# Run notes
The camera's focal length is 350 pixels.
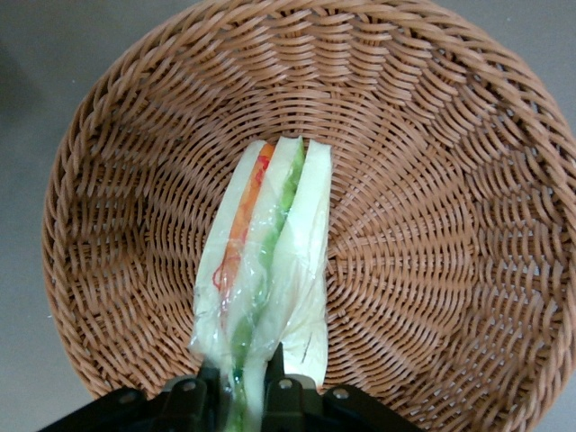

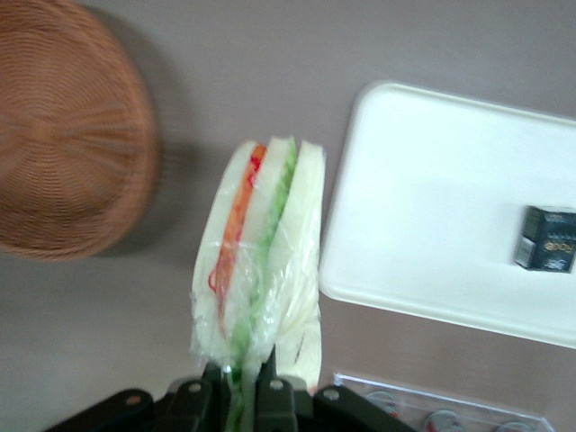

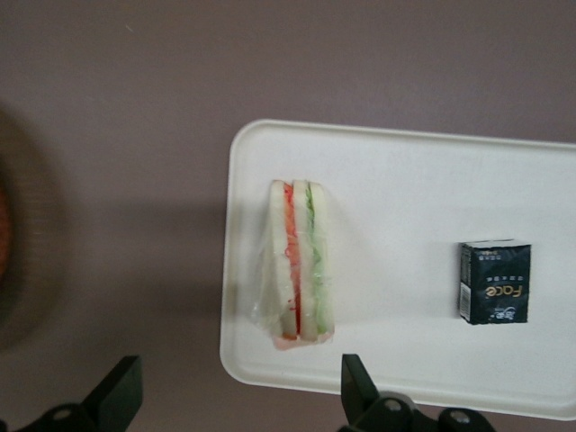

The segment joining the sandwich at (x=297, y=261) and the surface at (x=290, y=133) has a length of 125 mm.
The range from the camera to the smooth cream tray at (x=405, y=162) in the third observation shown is 324 mm.
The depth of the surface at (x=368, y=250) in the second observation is 431 mm.
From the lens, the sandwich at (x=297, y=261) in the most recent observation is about 281 mm away.
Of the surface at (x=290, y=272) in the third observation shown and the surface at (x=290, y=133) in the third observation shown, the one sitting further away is the surface at (x=290, y=133) in the third observation shown.
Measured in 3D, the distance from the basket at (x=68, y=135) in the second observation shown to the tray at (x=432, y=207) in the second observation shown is 437 mm.
